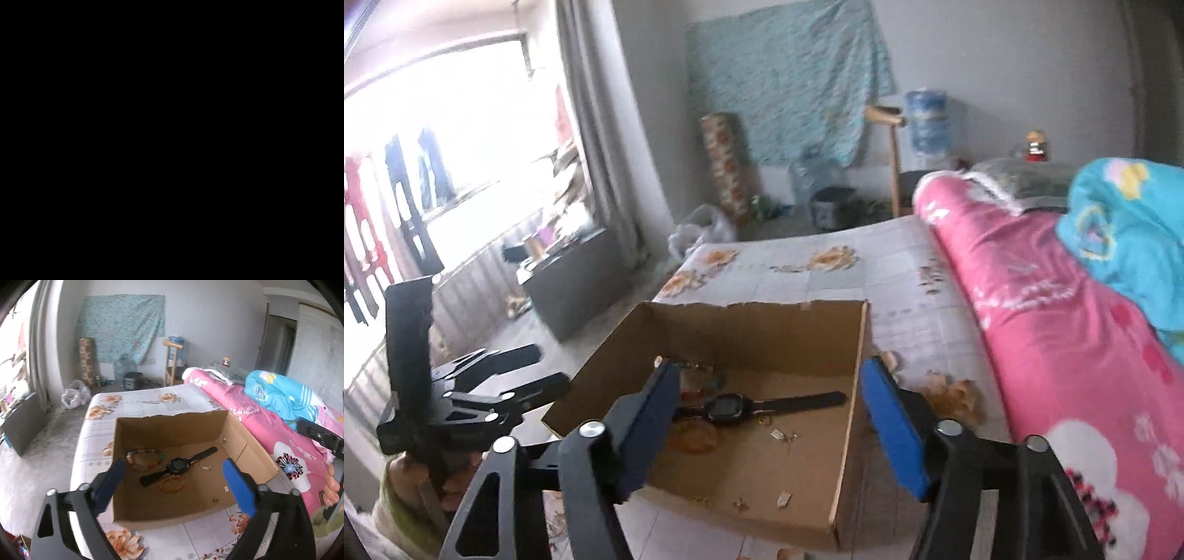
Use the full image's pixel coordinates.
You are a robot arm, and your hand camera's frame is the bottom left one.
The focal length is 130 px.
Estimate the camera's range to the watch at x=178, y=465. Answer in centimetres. 31.4 cm
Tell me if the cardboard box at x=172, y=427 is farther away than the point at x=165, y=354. Nope
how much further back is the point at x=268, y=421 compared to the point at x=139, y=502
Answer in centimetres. 24.9 cm
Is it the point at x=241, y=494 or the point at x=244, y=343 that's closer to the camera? The point at x=241, y=494
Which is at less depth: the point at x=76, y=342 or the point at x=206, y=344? The point at x=76, y=342
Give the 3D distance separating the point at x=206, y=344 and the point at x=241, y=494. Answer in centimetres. 237.9 cm
